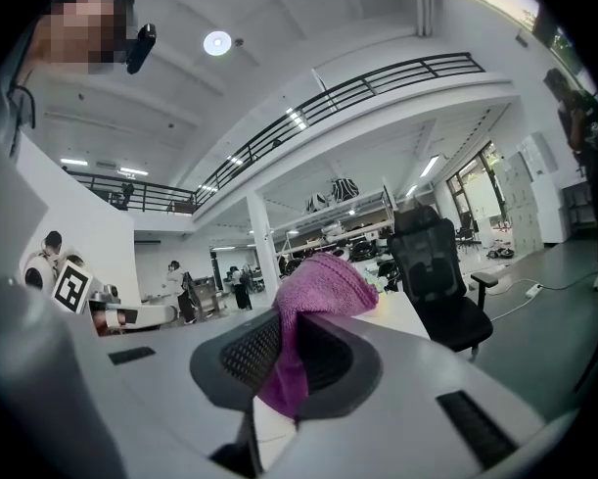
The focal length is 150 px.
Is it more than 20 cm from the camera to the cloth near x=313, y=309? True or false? False.
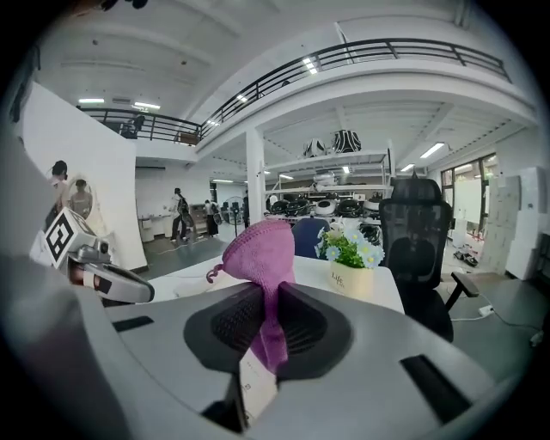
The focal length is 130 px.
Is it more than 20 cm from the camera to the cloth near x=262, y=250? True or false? False.
